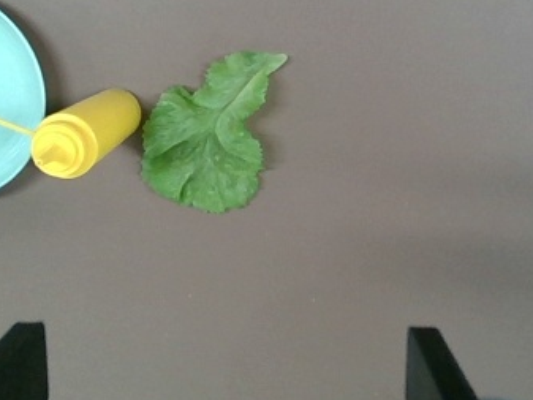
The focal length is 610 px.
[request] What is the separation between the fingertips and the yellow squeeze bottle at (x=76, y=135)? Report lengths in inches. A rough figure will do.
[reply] 11 in.
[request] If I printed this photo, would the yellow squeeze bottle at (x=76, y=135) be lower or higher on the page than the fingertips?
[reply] The yellow squeeze bottle at (x=76, y=135) is higher in the photo.
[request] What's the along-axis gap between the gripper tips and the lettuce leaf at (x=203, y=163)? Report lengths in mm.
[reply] 401 mm in the pointing direction.
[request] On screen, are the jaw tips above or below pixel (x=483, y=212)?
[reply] The jaw tips appear below pixel (x=483, y=212) in the photo.
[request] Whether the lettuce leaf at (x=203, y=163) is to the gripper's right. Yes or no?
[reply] No
